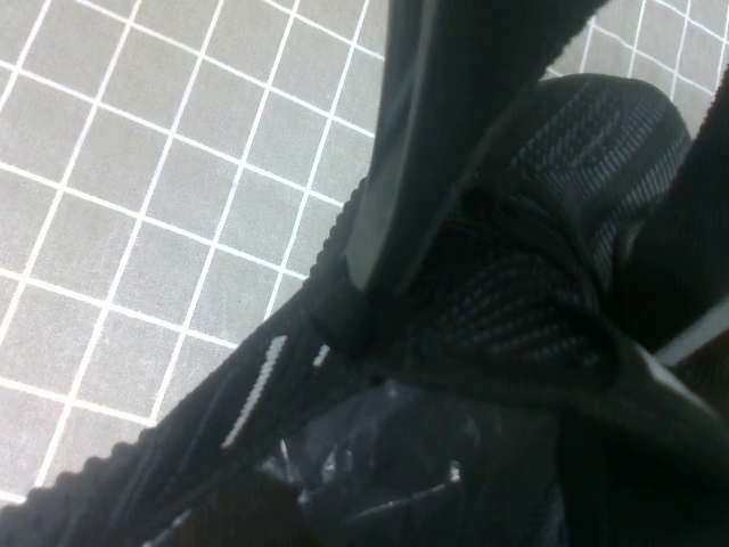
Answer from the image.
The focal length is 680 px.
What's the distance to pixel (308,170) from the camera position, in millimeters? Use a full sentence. In this image, the depth of pixel (308,170) is roughly 390 millimeters.
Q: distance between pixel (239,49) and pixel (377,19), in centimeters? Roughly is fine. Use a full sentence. Pixel (377,19) lies at a distance from pixel (239,49) of about 9 centimeters.
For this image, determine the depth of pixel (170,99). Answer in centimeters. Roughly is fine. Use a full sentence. In this image, the depth of pixel (170,99) is roughly 37 centimeters.
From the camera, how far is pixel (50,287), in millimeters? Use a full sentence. From the viewpoint of this photo, pixel (50,287) is 331 millimeters away.
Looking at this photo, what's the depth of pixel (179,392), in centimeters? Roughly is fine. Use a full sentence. Pixel (179,392) has a depth from the camera of 35 centimeters.
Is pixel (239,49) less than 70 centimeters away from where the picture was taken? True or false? True
